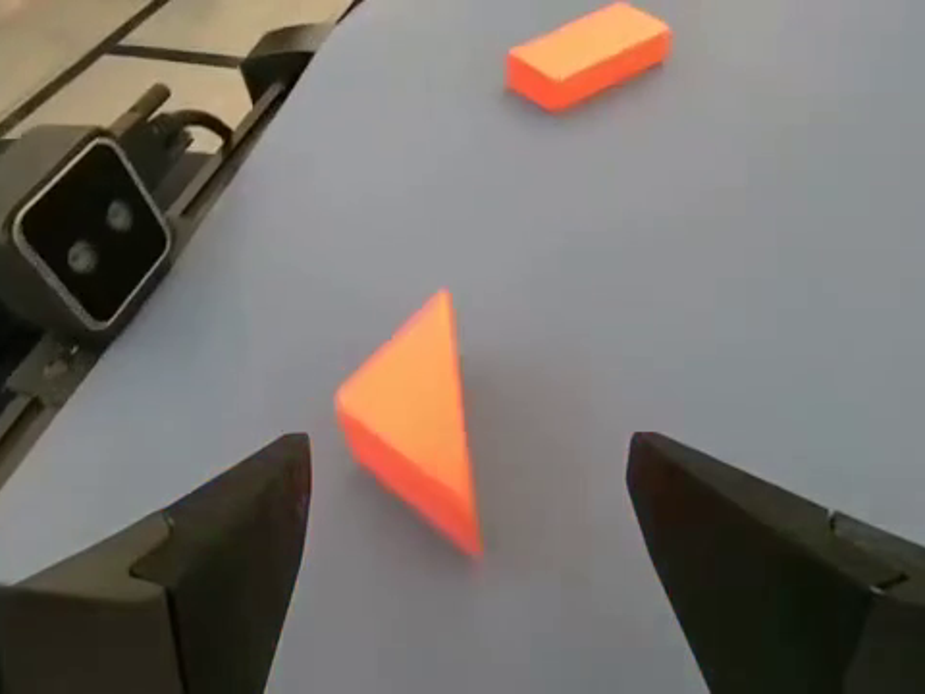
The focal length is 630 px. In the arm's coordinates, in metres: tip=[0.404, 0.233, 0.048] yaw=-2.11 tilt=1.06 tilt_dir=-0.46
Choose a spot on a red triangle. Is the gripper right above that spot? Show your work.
Red triangle: at (413, 421)
Going straight down, the gripper lands at: (481, 526)
Offset right in the picture ≈ -0.012 m
Offset up in the picture ≈ 0.018 m
Picture right, in the arm's axes = (cos(yaw), sin(yaw)) = (cos(-2.11), sin(-2.11)) = (-0.513, -0.858)
Picture up, in the arm's axes = (-sin(yaw), cos(yaw)) = (0.858, -0.513)
Move = offset right × picture right + offset up × picture up = -0.012 × (-0.513, -0.858) + 0.018 × (0.858, -0.513) = (0.022, 0.001) m
Target = tip + move = (0.404, 0.233) + (0.022, 0.001) = (0.426, 0.234) m
Length of the move = √(0.022² + 0.001²) = 0.022 m
Lined up (within 0.02 m)? 0.022 ≥ 0.02, so no
